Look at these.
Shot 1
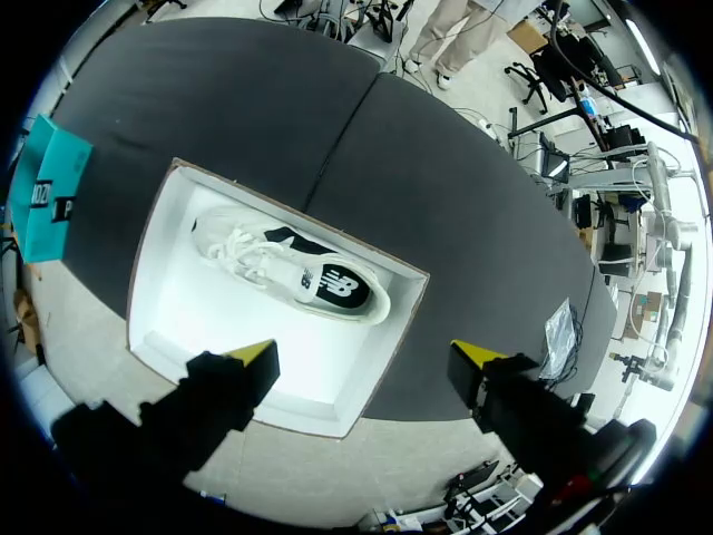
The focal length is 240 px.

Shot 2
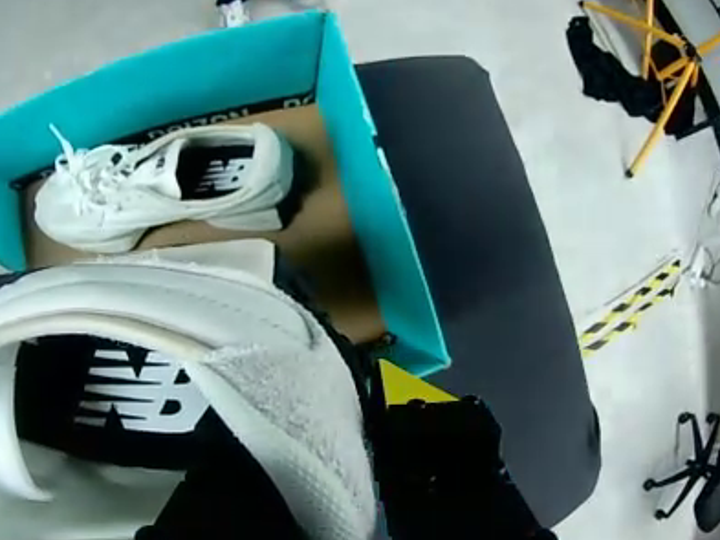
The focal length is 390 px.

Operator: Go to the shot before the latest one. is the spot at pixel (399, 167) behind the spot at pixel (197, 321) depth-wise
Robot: yes
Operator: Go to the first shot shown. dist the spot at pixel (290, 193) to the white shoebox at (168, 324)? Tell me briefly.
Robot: Close to 316 mm.
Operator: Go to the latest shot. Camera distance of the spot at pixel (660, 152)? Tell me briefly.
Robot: 1480 mm, roughly.
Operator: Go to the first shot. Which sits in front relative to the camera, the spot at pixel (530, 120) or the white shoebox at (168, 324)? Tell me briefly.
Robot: Going with the white shoebox at (168, 324).
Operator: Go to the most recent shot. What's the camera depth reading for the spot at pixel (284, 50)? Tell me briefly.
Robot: 290 mm from the camera.
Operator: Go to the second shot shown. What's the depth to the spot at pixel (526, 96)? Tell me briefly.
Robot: Roughly 1359 mm.
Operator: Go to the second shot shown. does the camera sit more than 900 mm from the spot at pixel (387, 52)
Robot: yes
